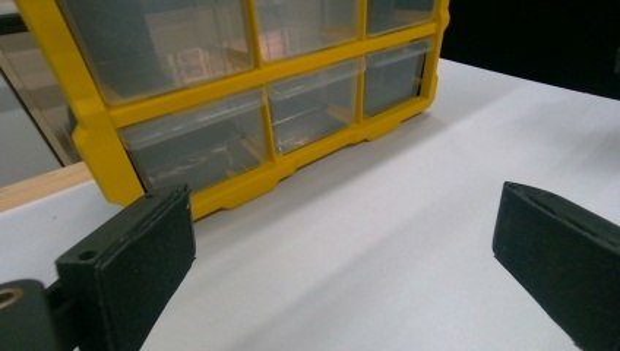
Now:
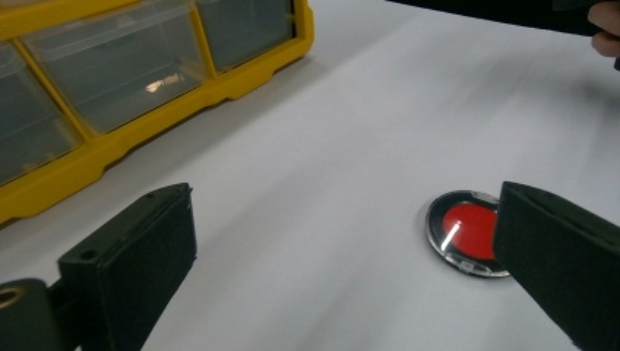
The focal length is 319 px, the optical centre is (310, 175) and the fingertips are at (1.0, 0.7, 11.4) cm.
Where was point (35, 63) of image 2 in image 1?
[268, 101]
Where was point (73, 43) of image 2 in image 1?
[292, 89]
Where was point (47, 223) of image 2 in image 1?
[240, 216]
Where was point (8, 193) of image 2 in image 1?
[222, 190]
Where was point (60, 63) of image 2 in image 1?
[278, 102]
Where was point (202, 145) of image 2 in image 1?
[348, 174]
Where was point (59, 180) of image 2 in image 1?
[251, 186]
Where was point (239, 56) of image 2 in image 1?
[375, 107]
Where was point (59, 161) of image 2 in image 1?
[252, 172]
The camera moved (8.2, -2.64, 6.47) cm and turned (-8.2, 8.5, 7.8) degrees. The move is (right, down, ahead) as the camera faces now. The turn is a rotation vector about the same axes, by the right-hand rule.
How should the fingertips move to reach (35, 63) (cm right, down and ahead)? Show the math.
Match in image 1: (268, 101)
Lens distortion: small
Corrected for the turn = (268, 101) rotated by (8.2, -8.5, -7.8) degrees = (202, 58)
Shift in x = 202 - 35 = 167 px
Pixels from centre = 202 - 310 = -108 px
Depth = (focal length * move right - pixels from centre * move ahead) / shift = (319 * 8.2 - (-108) * 6.47) / 167 = (2615.8 - (-698.76)) / 167 = 3314.56 / 167 = 19.8 cm
Right of the camera: about -17.3 cm
Down from the camera: about -7.1 cm
Offset = (right, down, depth) - fingertips = (-17.3, -7.1, 19.8) - (1.0, 0.7, 11.4) = (-18.3, -7.8, 8.4) cm
If I closed now, would that point be between the fingertips? no
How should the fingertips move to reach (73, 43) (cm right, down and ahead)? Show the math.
Match in image 1: (292, 89)
Lens distortion: small
Corrected for the turn = (292, 89) rotated by (8.2, -8.5, -7.8) degrees = (226, 42)
Shift in x = 226 - 73 = 153 px
Pixels from centre = 226 - 310 = -84 px
Depth = (focal length * move right - pixels from centre * move ahead) / shift = (319 * 8.2 - (-84) * 6.47) / 153 = (2615.8 - (-543.48)) / 153 = 3159.28 / 153 = 20.6 cm
Right of the camera: about -15.5 cm
Down from the camera: about -8.7 cm
Offset = (right, down, depth) - fingertips = (-15.5, -8.7, 20.6) - (1.0, 0.7, 11.4) = (-16.5, -9.4, 9.2) cm
If I closed now, would that point be between the fingertips? no
